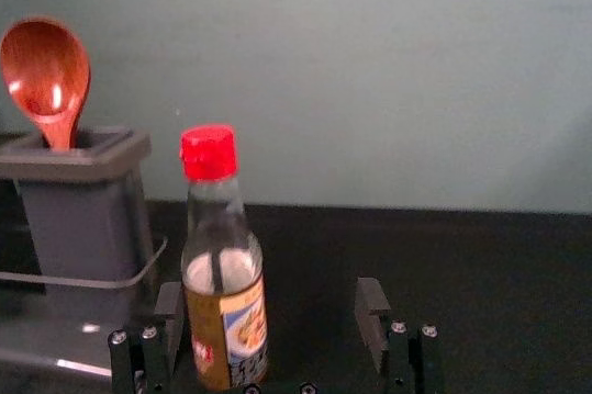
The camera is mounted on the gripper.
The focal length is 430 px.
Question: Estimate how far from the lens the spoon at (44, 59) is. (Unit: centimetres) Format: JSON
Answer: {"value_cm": 28.5}

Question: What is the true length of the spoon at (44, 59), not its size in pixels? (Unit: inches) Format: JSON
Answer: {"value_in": 3.0}

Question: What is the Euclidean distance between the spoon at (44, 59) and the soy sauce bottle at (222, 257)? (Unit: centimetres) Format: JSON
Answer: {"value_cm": 17.3}

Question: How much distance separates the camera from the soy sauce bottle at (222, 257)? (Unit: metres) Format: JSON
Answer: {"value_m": 0.247}

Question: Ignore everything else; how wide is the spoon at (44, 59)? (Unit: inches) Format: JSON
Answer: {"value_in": 2.1}

